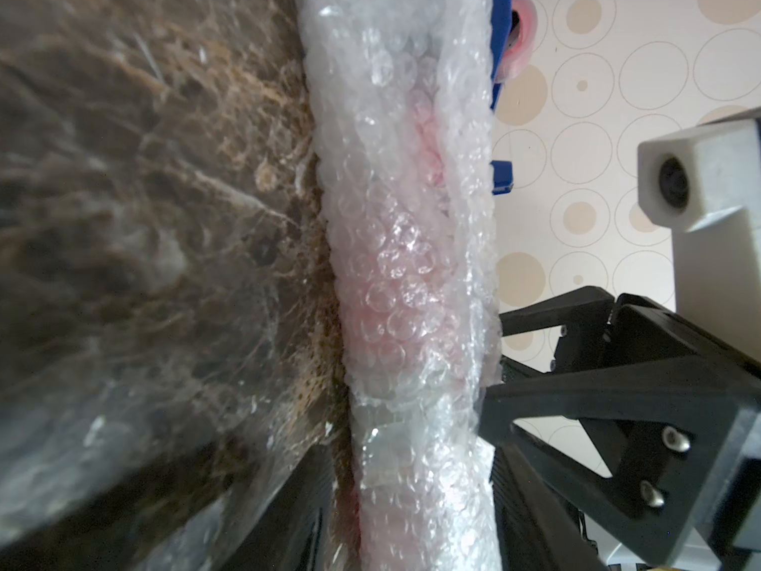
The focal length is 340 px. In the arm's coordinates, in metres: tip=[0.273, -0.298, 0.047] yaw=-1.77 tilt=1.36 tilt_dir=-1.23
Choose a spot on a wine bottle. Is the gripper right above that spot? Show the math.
Wine bottle: pixel (389, 307)
Spot straight below the gripper: (294, 446)
Gap right in the image ≈ 0.009 m
Gap up in the image ≈ 0.040 m
Image right, in the arm's axes = (cos(yaw), sin(yaw)) = (cos(-1.77), sin(-1.77)) = (-0.198, -0.980)
Image up, in the arm's axes = (-sin(yaw), cos(yaw)) = (0.980, -0.198)
Move = gap right × image right + gap up × image up = 0.009 × (-0.198, -0.980) + 0.040 × (0.980, -0.198) = (0.037, -0.017) m
Target = tip + move = (0.273, -0.298) + (0.037, -0.017) = (0.310, -0.315) m
Length of the move = √(0.037² + (-0.017)²) = 0.041 m
Lined up (within 0.02 m)? 0.041 ≥ 0.02, so no
